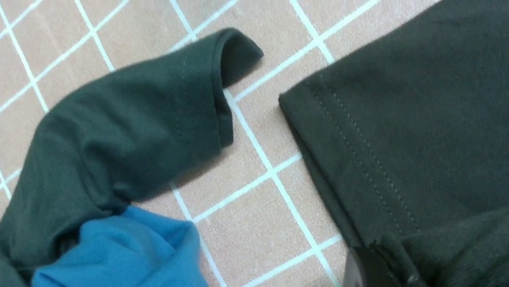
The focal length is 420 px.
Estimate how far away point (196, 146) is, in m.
0.182
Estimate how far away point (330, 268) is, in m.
0.180
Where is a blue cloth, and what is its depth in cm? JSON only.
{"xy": [126, 282], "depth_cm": 15.3}
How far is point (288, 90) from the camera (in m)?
0.185
